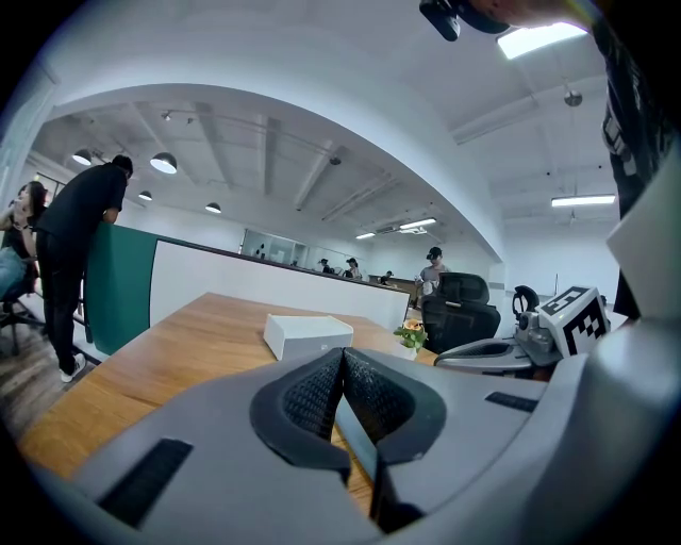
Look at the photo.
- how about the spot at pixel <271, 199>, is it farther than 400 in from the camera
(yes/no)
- no
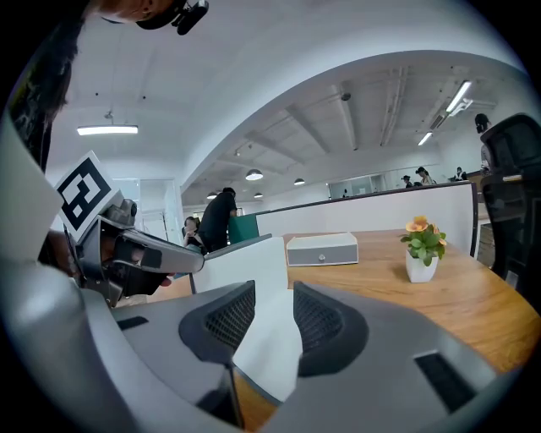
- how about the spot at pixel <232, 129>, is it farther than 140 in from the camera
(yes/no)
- no
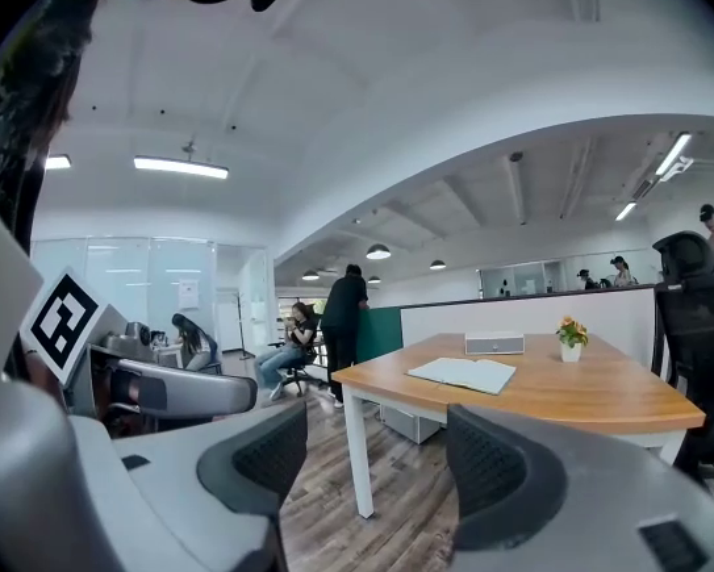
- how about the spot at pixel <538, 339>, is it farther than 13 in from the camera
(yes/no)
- yes
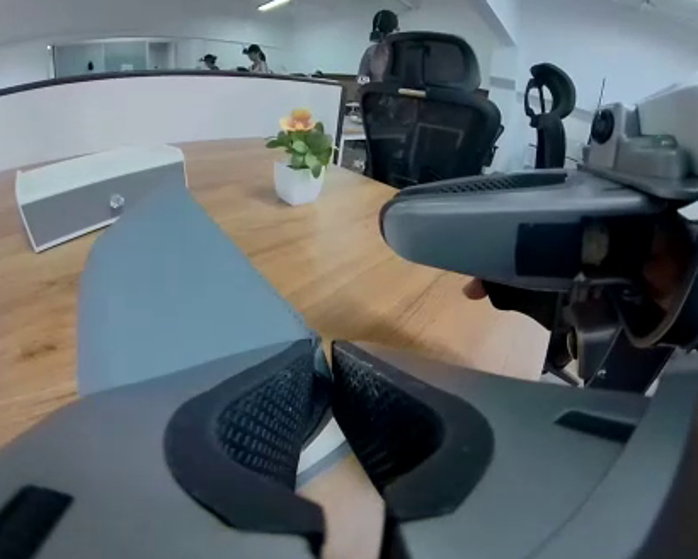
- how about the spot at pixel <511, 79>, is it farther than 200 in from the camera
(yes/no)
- no
